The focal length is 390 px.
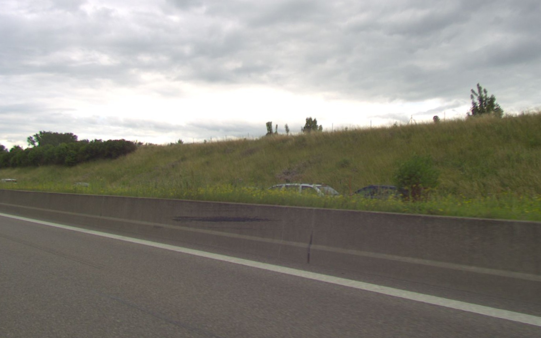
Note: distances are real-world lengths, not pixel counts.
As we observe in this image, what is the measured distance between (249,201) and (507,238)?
4706mm

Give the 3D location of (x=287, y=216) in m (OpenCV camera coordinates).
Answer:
(0.31, 0.82, 7.07)

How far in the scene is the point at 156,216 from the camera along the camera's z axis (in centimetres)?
969

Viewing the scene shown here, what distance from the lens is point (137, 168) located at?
74752 millimetres

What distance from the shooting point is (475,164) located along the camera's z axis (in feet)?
114

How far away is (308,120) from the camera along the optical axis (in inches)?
2573

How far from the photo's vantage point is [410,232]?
5665 mm

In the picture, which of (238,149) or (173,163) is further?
(173,163)

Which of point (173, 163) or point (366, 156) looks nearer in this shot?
point (366, 156)

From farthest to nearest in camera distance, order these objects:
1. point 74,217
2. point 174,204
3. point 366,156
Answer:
point 366,156
point 74,217
point 174,204

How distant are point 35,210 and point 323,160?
35618 mm

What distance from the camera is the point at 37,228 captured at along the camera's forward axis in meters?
11.5

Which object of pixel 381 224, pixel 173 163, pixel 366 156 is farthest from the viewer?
pixel 173 163

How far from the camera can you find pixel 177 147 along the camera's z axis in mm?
75980

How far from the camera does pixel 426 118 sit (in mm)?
44706

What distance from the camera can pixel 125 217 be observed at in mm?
10561

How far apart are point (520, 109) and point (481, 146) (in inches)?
238

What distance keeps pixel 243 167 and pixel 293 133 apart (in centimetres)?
894

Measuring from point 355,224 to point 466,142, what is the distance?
3671cm

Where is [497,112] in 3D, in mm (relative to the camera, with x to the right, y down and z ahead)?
(27402, -6700, 48094)

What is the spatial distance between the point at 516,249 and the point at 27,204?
16.7 meters

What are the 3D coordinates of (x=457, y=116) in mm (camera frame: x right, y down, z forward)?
(20084, -5408, 42595)

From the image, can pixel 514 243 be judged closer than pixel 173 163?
Yes
